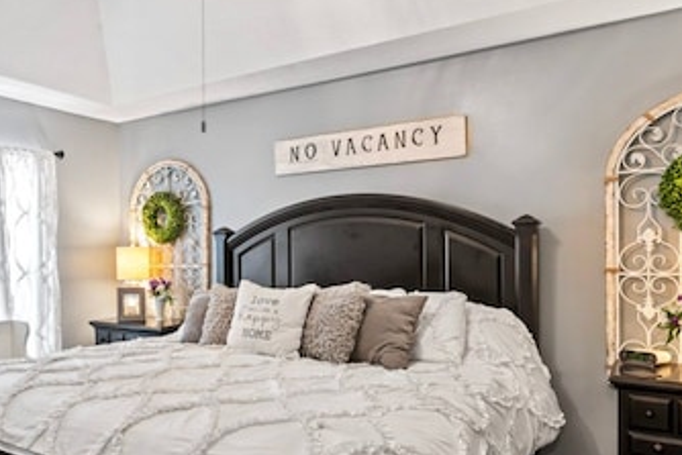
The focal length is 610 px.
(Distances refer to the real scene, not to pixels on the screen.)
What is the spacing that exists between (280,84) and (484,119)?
1380mm

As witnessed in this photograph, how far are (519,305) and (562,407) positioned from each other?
0.58m

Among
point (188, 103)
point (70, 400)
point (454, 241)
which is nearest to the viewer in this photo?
point (70, 400)

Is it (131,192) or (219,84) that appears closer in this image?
(219,84)

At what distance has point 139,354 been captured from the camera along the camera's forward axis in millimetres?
2896

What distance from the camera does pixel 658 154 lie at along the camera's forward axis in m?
3.25

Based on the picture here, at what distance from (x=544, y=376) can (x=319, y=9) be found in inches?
87.9

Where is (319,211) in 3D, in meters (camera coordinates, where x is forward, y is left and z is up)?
(4.05, 0.16, 0.10)

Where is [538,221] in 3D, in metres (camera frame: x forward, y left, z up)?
(3.47, -1.02, 0.02)

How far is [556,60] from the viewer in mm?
3495

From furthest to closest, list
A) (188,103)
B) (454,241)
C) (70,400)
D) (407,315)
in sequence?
(188,103) > (454,241) > (407,315) > (70,400)

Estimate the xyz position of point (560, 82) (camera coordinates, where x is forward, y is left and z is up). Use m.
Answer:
(3.48, -1.12, 0.75)

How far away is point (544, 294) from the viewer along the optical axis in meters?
3.46

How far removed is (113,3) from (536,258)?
2.96m

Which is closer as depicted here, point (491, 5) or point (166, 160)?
point (491, 5)

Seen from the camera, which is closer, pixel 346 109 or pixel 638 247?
pixel 638 247

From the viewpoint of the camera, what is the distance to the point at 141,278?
4678 millimetres

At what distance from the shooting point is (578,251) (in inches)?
134

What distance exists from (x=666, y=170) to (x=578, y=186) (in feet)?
1.29

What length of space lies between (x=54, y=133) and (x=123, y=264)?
1167mm

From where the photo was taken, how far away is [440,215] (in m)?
3.67

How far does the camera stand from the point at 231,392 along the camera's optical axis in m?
2.11

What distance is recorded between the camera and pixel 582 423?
3350 millimetres
